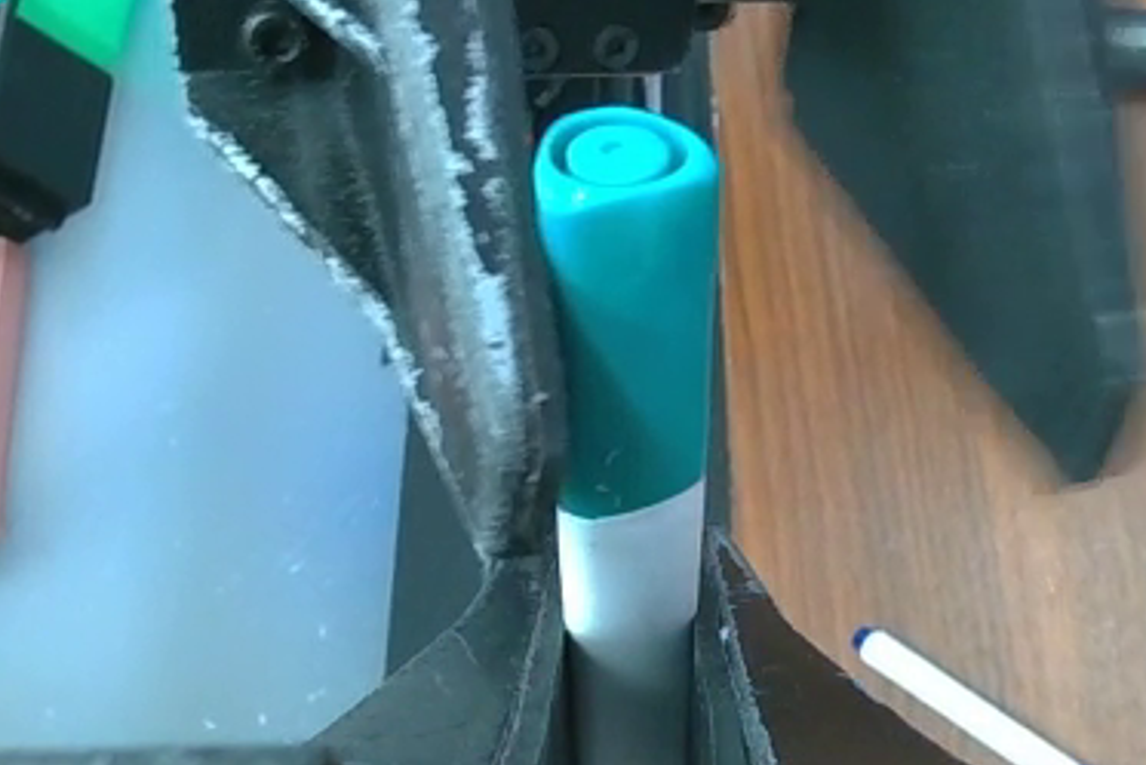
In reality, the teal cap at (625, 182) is 1.1cm wide.
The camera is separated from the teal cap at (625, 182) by 7.7cm.
